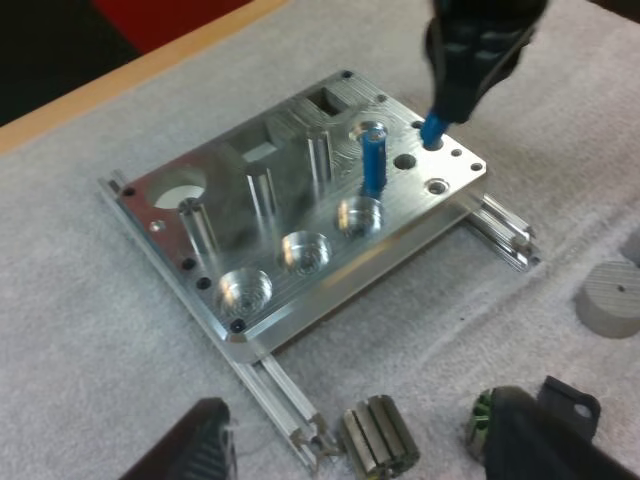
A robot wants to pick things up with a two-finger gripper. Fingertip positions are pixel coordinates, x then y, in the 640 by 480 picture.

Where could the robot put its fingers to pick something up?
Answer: [[348, 168], [399, 166]]

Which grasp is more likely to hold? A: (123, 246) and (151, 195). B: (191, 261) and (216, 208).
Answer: B

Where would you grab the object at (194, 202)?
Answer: [[174, 234], [227, 232]]

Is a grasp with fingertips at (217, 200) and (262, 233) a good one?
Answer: No

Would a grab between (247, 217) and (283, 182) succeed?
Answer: Yes

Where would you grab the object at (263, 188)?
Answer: [[238, 204], [289, 192]]

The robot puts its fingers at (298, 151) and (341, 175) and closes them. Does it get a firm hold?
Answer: Yes

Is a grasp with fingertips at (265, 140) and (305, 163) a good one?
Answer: No

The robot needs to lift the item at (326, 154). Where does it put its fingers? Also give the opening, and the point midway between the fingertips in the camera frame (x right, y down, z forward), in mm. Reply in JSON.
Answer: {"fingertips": [[297, 166], [345, 160]], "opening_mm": 38, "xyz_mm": [-9, -69, 476]}

